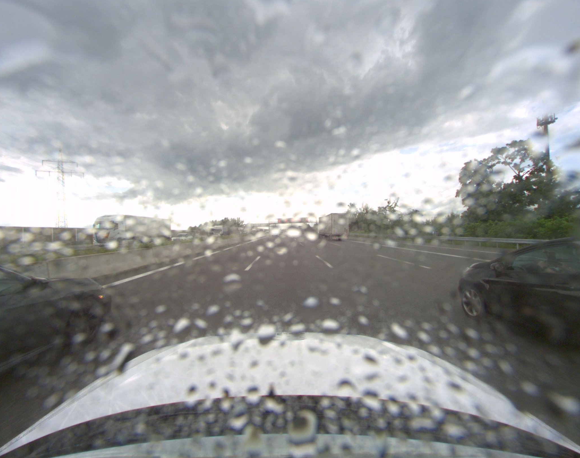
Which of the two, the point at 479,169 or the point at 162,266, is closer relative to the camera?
the point at 162,266

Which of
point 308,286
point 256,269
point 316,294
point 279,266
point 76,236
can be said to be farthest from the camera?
point 76,236

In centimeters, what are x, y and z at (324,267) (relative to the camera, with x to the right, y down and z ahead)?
(139, 159, 1147)

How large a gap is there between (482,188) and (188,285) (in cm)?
3992

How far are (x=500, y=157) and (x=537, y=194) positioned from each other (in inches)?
372

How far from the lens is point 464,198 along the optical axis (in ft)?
119

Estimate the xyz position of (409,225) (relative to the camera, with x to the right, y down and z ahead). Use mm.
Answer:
(22821, -632, 54066)

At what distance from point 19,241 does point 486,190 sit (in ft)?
201

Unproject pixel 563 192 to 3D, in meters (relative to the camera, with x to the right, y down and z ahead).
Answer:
(25.17, -3.35, 26.48)

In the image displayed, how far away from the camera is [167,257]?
1458 centimetres

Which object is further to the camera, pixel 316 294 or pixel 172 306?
pixel 316 294

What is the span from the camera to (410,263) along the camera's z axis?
12.5 m

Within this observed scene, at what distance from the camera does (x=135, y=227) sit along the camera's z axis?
3599 centimetres

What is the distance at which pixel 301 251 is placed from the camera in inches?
818

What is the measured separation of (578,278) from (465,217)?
1480 inches

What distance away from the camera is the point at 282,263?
42.8 feet

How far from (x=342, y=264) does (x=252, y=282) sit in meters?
5.48

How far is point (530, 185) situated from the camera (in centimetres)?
3270

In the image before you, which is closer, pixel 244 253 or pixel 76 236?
pixel 244 253

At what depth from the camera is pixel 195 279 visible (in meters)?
8.93

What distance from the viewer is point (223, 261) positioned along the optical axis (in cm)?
1428

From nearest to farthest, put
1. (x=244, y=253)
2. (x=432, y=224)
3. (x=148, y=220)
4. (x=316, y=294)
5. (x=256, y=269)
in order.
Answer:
(x=316, y=294) < (x=256, y=269) < (x=244, y=253) < (x=148, y=220) < (x=432, y=224)

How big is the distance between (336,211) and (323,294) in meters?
32.5
